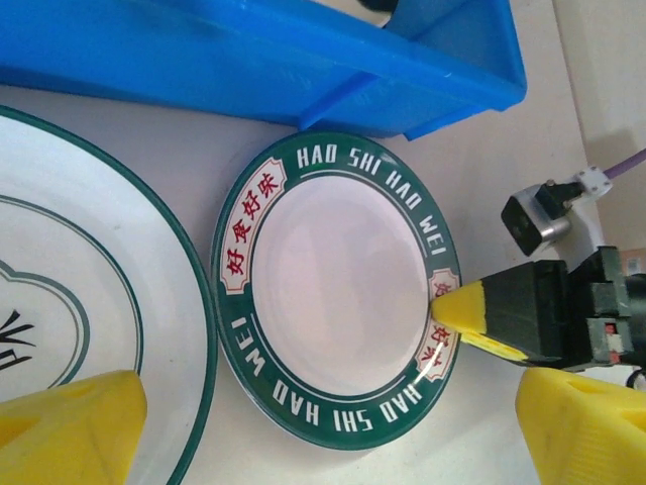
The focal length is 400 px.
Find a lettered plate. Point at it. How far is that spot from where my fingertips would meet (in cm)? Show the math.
Where the fingertips would meet: pixel (330, 389), depth ≈ 9.4 cm
Lettered plate: pixel (333, 257), depth ≈ 24.3 cm
Forward = object depth - fingertip depth = 24.3 - 9.4 = 14.9 cm
Right of the fingertips ≈ 0.5 cm
Down from the fingertips ≈ -2.6 cm
Straight-line distance = √(forward² + right² + down²) = √(14.9² + 0.5² + (-2.6)²) = 15.1 cm
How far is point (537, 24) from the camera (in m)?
0.52
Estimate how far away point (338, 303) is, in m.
0.24
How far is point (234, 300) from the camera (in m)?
0.19
